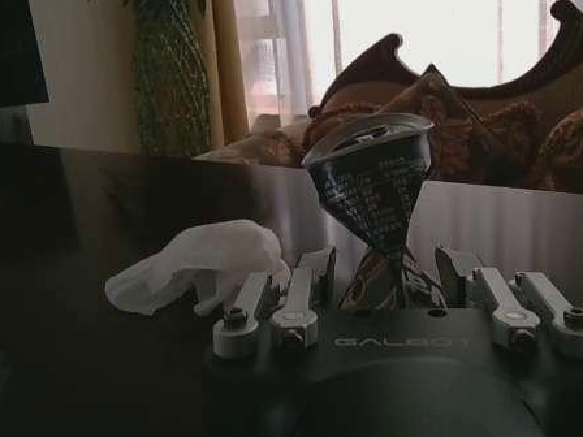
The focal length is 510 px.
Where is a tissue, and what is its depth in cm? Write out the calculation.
Position in the image: (198, 263)
Opposite edges: (114, 305), (277, 240)
Size in the image = √((277 - 114)² + (305 - 240)²) = 175 px
Physical size ≈ 9.1 cm
Depth = focal length · physical size / size in the image = 510 · 9.1 / 175 = 26.5 cm
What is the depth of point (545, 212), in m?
0.369
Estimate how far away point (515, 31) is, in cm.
213.0
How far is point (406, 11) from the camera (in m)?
2.309
